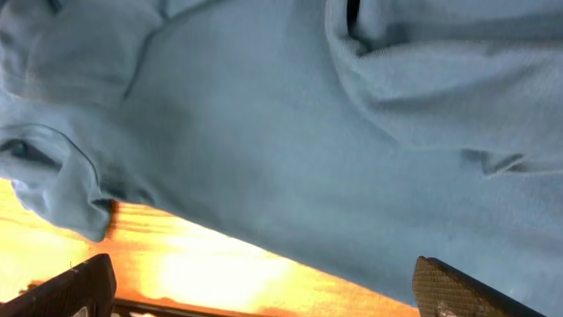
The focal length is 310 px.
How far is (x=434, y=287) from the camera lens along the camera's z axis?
86mm

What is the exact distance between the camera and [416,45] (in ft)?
0.661

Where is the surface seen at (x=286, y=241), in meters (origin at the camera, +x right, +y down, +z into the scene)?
(0.004, 0.077, 0.290)

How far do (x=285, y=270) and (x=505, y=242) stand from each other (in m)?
0.181

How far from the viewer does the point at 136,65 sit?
276 millimetres

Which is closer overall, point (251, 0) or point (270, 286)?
point (251, 0)

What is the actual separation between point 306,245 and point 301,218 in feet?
0.092

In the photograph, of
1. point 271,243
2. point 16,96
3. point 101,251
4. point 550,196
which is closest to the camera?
point 550,196

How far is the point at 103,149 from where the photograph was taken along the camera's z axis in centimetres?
32.7

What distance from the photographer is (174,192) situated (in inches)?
12.40

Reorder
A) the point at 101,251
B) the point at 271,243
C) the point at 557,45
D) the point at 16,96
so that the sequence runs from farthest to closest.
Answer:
the point at 101,251
the point at 16,96
the point at 271,243
the point at 557,45

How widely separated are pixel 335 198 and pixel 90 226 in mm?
303

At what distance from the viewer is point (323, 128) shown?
241 millimetres

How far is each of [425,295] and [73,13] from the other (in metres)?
0.347

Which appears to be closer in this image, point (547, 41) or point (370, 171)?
point (547, 41)

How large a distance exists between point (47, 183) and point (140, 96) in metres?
0.188

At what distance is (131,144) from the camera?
0.311 metres

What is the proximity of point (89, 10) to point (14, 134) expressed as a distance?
0.179m

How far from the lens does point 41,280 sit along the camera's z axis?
0.479m

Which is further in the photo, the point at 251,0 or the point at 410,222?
the point at 410,222

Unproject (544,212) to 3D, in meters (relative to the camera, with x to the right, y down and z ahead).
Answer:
(0.175, 0.036, 0.212)

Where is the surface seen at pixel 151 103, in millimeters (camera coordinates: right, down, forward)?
(-121, -51, 285)

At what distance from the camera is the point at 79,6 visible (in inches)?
10.82
